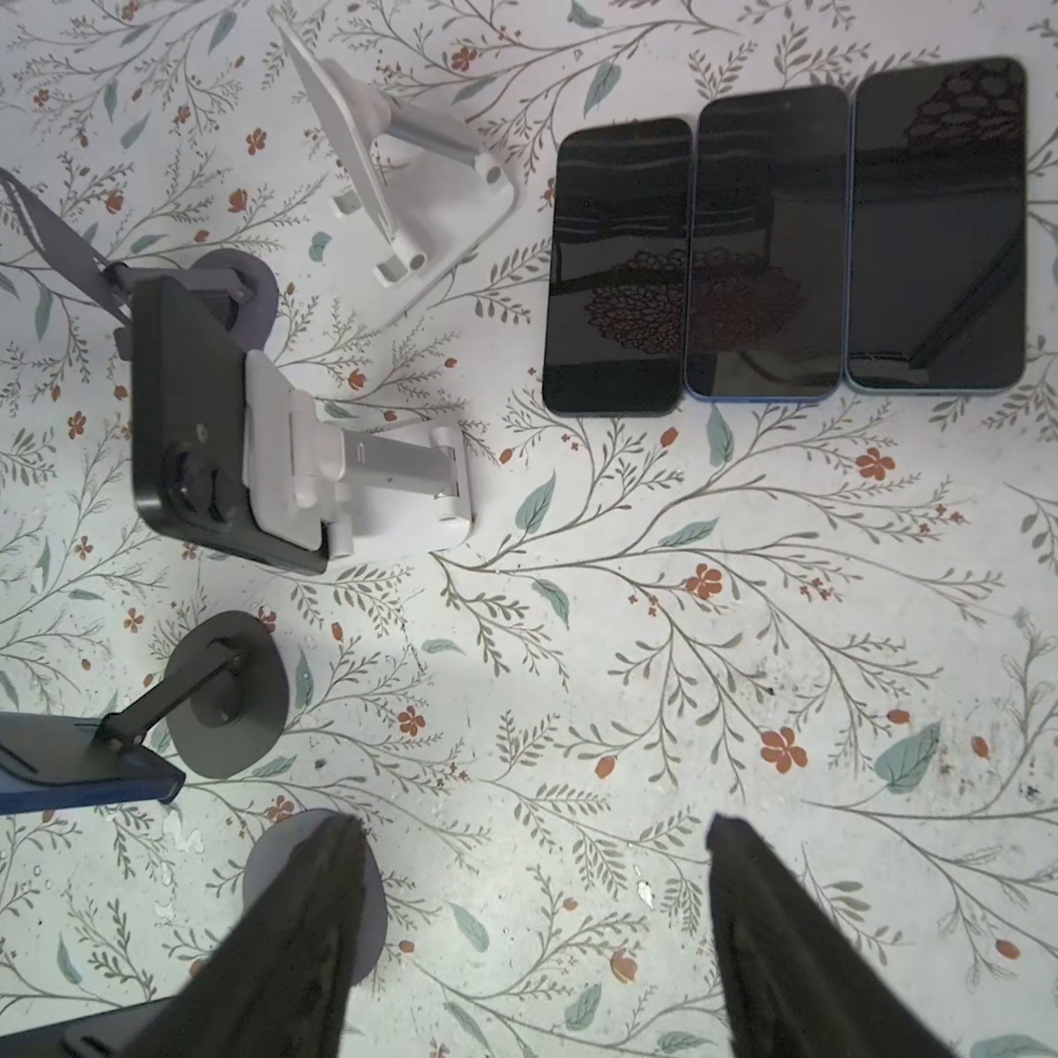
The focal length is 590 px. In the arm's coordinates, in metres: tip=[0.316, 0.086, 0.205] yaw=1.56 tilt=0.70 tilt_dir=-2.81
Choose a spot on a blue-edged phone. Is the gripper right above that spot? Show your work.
Blue-edged phone: at (33, 773)
Where the gripper would land: (643, 702)
Error right in the image ≈ -0.216 m
Error up in the image ≈ -0.015 m
Image right, in the arm's axes = (cos(yaw), sin(yaw)) = (cos(1.56), sin(1.56)) = (0.011, 1.000)
Image up, in the arm's axes = (-sin(yaw), cos(yaw)) = (-1.000, 0.011)
Move = error right × image right + error up × image up = -0.216 × (0.011, 1.000) + (-0.015) × (-1.000, 0.011) = (0.013, -0.216) m
Target = tip + move = (0.316, 0.086) + (0.013, -0.216) = (0.329, -0.130) m
Length of the move = √(0.013² + (-0.216)²) = 0.216 m
Lined up (within 0.02 m)? 0.216 ≥ 0.02, so no
